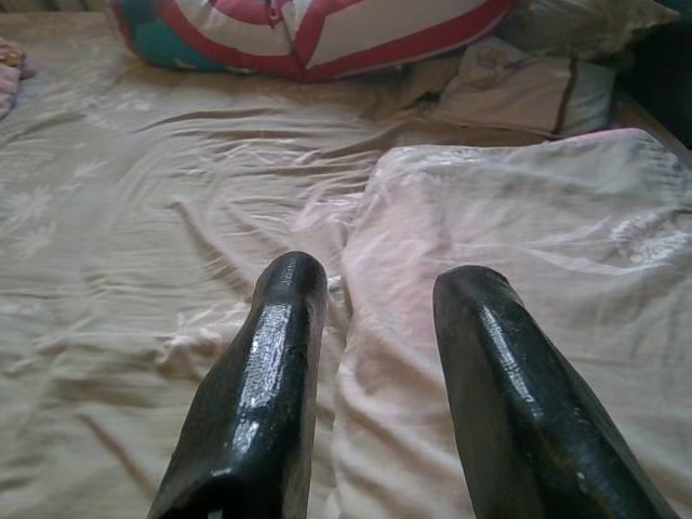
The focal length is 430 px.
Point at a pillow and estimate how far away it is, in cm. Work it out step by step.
Pixel: (585, 29)
Opposite edges: (498, 29), (647, 29)
Apparent span = 647 − 498 = 149 px
Real span ≈ 25.1 cm
Distance from the camera = focal length × real span / apparent span = 430 × 25.1 / 149 = 72.4 cm
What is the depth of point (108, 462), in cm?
37.7
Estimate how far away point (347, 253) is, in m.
0.46
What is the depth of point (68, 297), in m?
0.52
